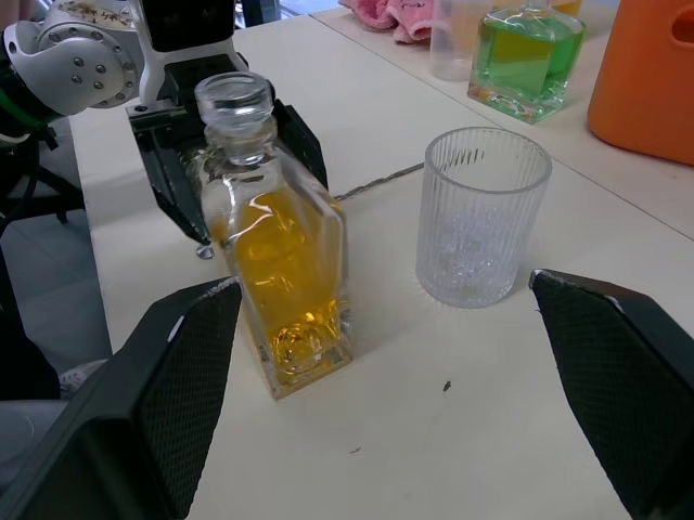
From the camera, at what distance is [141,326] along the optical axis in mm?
70

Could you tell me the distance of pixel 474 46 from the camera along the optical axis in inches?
18.90

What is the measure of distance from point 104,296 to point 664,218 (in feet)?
1.363

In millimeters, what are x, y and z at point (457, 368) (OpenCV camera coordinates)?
(63, 65, 245)

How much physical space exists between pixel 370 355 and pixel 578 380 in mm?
174

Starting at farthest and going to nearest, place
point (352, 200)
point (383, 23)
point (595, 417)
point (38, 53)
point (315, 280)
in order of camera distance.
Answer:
point (383, 23)
point (352, 200)
point (38, 53)
point (315, 280)
point (595, 417)

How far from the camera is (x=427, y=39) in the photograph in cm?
59.6

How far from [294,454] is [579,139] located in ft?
1.261

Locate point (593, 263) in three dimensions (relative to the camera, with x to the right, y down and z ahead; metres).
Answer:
(0.172, 0.005, 0.296)

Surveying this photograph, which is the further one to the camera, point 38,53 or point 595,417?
point 38,53

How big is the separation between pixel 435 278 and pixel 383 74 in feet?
1.160

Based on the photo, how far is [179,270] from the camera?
0.998 ft

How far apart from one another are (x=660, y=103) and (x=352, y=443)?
0.360m

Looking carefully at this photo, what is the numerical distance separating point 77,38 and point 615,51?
397 mm

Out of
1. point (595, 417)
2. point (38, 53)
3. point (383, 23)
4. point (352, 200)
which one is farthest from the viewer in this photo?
point (383, 23)

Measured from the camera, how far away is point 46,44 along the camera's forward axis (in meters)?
0.241

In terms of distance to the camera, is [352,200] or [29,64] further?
[352,200]

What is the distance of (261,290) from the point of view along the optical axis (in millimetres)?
180

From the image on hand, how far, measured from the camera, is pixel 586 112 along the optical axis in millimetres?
445

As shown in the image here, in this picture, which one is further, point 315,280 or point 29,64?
point 29,64

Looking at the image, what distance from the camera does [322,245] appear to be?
7.17 inches

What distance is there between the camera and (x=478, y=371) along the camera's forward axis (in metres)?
0.243

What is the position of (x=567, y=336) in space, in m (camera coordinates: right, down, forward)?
(0.046, 0.017, 0.089)
